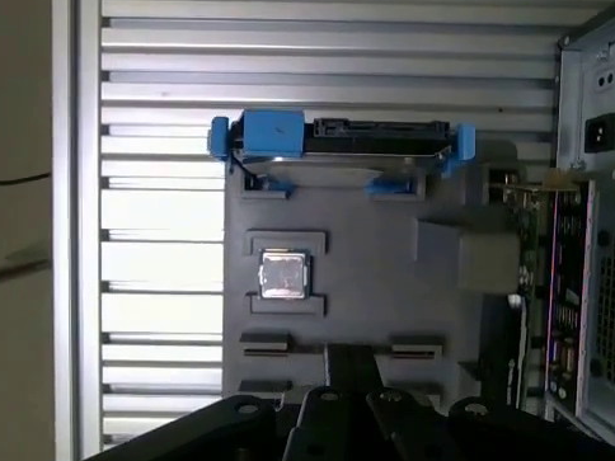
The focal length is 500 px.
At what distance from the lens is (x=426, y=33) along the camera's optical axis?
1.214 ft

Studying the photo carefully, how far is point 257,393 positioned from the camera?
0.356 metres

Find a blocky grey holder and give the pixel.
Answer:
[465, 249]

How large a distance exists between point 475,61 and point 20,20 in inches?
46.53

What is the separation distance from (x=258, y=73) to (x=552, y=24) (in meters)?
0.223

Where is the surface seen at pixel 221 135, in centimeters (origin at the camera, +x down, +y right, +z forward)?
(-4.1, -3.6, 21.3)

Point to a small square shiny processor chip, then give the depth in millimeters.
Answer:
(281, 276), 361 millimeters

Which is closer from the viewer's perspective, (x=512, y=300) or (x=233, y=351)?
(x=512, y=300)

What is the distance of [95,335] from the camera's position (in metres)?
0.383

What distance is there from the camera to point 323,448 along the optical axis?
0.090 meters

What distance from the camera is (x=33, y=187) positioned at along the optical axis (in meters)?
1.176

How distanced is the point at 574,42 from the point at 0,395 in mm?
1364

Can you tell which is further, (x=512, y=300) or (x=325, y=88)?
(x=325, y=88)

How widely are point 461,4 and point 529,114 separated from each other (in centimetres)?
9.7

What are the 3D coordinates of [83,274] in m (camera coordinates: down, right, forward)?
(0.034, -0.170, 0.381)

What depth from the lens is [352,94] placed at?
0.373m

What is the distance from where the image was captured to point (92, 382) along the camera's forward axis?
0.385 meters

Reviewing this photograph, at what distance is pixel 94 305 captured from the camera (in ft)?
1.251

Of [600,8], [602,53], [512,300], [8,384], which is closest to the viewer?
[512,300]
